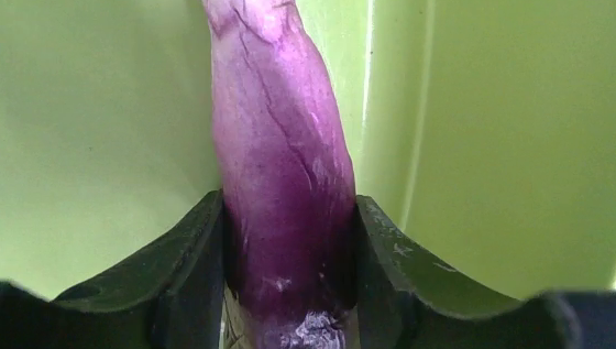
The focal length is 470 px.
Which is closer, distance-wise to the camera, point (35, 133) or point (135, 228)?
point (35, 133)

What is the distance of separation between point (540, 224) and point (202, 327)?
0.084 m

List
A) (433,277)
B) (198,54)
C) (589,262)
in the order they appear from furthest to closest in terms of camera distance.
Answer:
(198,54), (589,262), (433,277)

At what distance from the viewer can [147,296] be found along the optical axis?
0.236 feet

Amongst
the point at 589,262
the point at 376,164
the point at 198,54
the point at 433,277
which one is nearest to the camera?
the point at 433,277

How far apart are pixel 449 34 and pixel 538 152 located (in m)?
0.038

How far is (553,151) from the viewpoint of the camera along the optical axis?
107mm

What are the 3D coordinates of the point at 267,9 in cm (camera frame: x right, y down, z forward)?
(-0.9, -3.5, 9.9)

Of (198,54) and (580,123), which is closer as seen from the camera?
(580,123)

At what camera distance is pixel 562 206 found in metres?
0.109

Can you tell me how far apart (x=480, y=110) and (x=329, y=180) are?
4.4 centimetres

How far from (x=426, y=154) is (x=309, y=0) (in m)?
0.057

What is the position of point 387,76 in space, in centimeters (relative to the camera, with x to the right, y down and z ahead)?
(2.4, -3.0, 14.5)

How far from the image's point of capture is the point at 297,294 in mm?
120

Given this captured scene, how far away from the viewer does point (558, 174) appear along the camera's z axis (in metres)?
0.108

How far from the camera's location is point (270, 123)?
0.107 metres

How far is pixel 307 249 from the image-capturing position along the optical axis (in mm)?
118

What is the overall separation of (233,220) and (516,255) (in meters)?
0.073

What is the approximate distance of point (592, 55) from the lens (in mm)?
93

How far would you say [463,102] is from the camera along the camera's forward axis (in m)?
0.126

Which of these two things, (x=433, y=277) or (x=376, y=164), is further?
(x=376, y=164)

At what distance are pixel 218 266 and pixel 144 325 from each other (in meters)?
0.060

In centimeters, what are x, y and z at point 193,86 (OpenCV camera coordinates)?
(-3.2, -2.5, 13.1)
